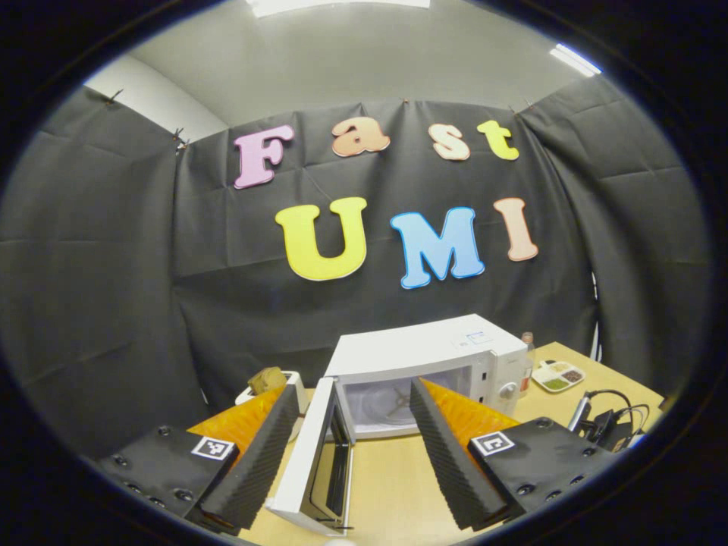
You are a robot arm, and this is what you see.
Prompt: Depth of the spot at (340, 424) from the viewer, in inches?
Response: Approximately 17.4 inches.

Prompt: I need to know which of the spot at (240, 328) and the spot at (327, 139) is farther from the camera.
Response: The spot at (327, 139).

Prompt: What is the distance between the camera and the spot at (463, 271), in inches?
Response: Approximately 35.7 inches.

